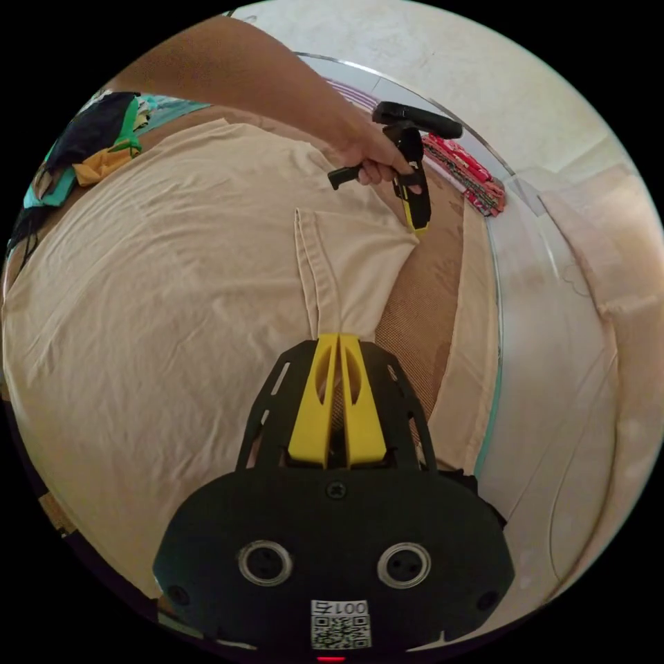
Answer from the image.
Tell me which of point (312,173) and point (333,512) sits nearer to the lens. Point (333,512).
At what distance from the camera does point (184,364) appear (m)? Approximately 0.161m.
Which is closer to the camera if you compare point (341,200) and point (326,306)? Point (326,306).
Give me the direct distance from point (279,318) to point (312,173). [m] Approximately 0.328m.
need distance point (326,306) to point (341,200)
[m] Approximately 0.231m.
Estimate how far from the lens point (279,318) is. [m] Approximately 0.210m.
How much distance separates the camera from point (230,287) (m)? Approximately 0.199m.
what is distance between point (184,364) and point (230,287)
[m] Approximately 0.098m.
